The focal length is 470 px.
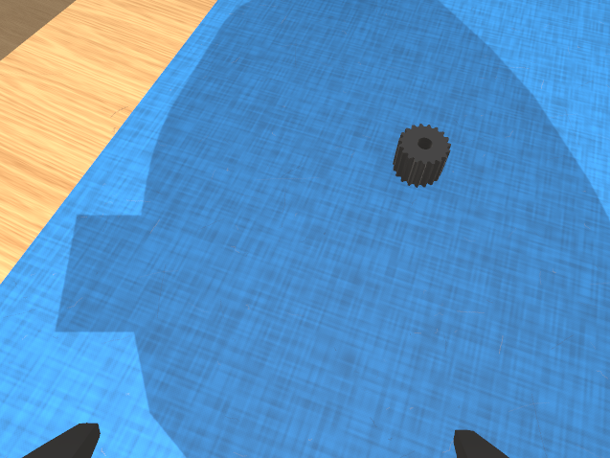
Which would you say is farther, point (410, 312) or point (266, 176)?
point (266, 176)

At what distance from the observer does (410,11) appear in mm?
284

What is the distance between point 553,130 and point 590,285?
0.085 m

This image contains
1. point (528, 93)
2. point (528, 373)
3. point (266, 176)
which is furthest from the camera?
point (528, 93)

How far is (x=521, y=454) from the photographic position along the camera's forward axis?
0.163 m

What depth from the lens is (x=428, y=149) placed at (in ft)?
0.679

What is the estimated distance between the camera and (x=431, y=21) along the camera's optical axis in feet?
0.914

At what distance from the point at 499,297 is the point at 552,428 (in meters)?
0.050

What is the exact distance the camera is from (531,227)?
0.208 meters

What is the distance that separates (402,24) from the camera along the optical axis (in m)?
0.277

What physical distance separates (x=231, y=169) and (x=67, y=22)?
0.493 ft

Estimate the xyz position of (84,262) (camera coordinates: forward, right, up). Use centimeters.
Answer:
(20.0, -9.3, -1.4)

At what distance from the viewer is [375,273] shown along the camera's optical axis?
0.646 ft

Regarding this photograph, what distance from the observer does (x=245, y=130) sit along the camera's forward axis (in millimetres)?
236

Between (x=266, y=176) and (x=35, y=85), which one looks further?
(x=35, y=85)

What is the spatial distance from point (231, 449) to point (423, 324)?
8.5 cm

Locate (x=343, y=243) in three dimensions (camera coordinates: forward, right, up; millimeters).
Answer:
(204, 17, -6)

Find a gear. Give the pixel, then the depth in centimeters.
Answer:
(417,159), 20.4 centimeters
